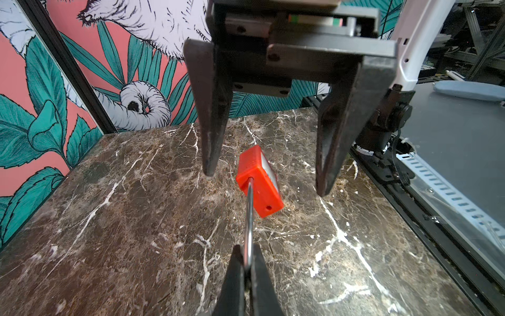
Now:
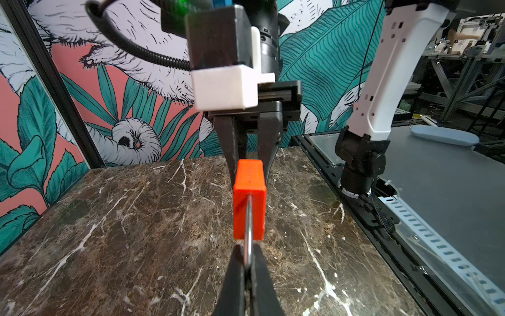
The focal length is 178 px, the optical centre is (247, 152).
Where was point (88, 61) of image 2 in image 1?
[87, 17]
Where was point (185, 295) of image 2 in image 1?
[206, 240]
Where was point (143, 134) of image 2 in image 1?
[151, 98]
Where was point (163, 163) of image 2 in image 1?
[174, 127]
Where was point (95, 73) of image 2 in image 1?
[95, 31]
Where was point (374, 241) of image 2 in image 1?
[387, 194]
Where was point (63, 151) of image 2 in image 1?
[76, 117]
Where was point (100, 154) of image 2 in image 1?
[111, 120]
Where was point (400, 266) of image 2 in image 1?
[412, 216]
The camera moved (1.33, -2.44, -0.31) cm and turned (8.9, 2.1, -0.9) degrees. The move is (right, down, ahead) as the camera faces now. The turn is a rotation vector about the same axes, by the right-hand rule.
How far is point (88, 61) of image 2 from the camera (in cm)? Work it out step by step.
Same point in image 1: (87, 17)
Lens distortion: small, but non-square pixels can throw off triangulation
Estimated depth ~ 51.0 cm
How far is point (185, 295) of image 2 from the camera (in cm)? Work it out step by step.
Same point in image 1: (206, 240)
Lens distortion: small, but non-square pixels can throw off triangulation
Estimated depth ~ 27.6 cm
